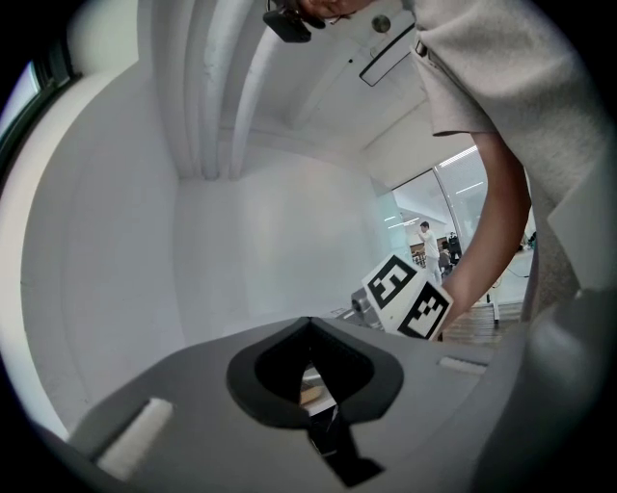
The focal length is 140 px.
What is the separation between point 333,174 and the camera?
165.4 cm

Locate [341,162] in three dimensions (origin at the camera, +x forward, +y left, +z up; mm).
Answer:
(1907, -459, 1225)

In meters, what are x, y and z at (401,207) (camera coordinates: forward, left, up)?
(2.501, -1.774, 0.761)

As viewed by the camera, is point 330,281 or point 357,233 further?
point 357,233

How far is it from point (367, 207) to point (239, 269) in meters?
1.690

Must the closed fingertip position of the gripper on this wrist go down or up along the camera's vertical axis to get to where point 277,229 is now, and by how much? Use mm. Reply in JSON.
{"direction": "up", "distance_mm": 194}

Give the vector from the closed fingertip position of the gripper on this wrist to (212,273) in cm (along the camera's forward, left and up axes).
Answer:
(77.6, 68.0, -13.6)

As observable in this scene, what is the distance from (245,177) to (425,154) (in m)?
2.604

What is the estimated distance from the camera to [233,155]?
850 mm

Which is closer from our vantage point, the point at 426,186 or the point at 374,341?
the point at 374,341

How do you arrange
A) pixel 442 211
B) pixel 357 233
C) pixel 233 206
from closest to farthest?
pixel 233 206
pixel 357 233
pixel 442 211

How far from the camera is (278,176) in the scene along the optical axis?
1.284 metres

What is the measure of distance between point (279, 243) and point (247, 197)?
460mm

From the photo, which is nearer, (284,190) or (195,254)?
(195,254)

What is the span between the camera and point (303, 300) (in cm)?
115.7

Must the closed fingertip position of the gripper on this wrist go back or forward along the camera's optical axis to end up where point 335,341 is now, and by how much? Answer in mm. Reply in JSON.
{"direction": "back", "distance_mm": 37}

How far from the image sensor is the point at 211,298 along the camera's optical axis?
0.849m

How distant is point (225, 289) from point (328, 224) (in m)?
1.074

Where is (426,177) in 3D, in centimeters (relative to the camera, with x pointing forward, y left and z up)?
(233.6, -238.0, 141.4)

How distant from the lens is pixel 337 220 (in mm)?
1523

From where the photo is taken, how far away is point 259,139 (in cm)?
135.3

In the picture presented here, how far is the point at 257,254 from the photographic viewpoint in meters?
1.065

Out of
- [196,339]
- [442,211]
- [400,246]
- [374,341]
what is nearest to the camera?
[374,341]

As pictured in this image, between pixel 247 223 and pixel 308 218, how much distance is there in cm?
56.1

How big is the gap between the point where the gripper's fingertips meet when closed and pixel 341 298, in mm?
1345

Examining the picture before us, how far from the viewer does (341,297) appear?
4.417 feet

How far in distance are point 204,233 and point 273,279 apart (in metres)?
0.612
